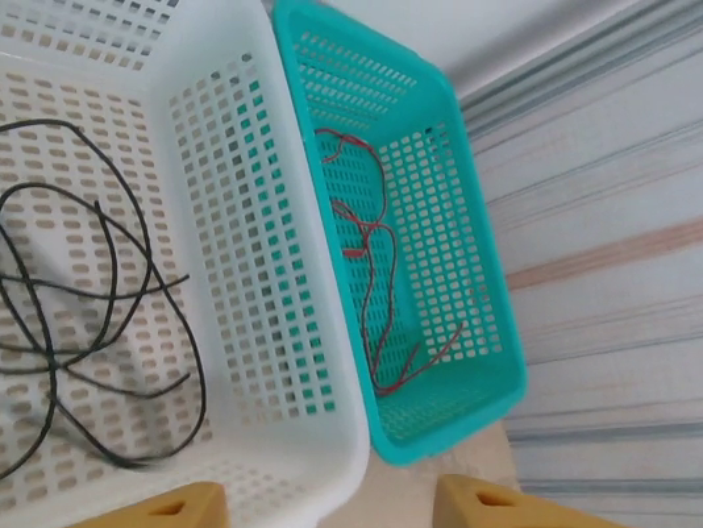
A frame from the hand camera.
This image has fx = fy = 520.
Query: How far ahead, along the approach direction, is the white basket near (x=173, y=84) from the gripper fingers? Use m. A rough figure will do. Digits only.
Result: 0.34
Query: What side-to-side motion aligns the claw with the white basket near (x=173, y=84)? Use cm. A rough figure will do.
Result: left 11
